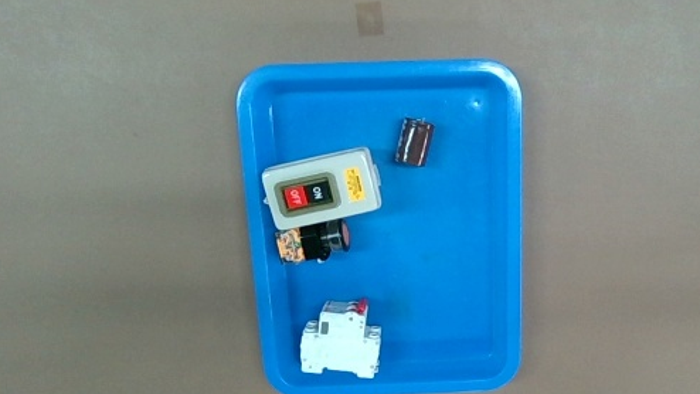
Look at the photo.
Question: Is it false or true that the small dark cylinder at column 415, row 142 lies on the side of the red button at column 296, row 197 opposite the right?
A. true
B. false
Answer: B.

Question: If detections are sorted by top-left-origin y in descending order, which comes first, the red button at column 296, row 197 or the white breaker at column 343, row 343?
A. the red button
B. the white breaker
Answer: B.

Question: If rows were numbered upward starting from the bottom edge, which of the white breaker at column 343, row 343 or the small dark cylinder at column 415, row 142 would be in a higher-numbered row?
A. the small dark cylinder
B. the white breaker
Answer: A.

